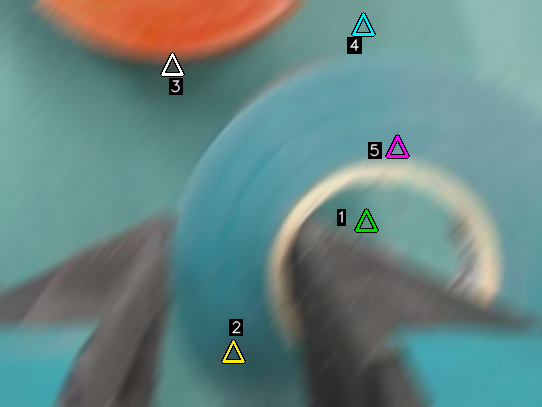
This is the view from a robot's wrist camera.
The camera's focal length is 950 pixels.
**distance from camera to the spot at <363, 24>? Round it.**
21 centimetres

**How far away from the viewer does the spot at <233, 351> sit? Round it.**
16 centimetres

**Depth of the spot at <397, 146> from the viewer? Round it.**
15 centimetres

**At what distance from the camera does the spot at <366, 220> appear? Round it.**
21 centimetres

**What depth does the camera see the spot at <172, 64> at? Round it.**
21 centimetres

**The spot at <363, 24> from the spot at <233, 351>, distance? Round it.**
9 centimetres

